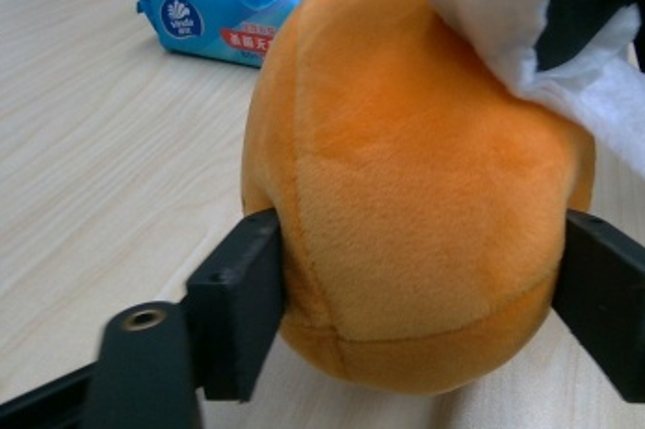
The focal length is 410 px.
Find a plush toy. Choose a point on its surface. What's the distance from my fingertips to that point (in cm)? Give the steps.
Where the fingertips would meet: pixel (417, 233), depth ~ 11.4 cm
Plush toy: pixel (422, 173), depth ~ 7.5 cm
Ahead = object depth - fingertip depth = 7.5 - 11.4 = -3.9 cm
Right of the fingertips ~ -0.2 cm
Down from the fingertips ~ -1.4 cm
Straight-line distance = sqrt(ahead**2 + right**2 + down**2) = sqrt((-3.9)**2 + (-0.2)**2 + (-1.4)**2) = 4.1 cm
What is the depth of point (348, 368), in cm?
8.1
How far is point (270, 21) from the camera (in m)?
0.269
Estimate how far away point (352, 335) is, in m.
0.078
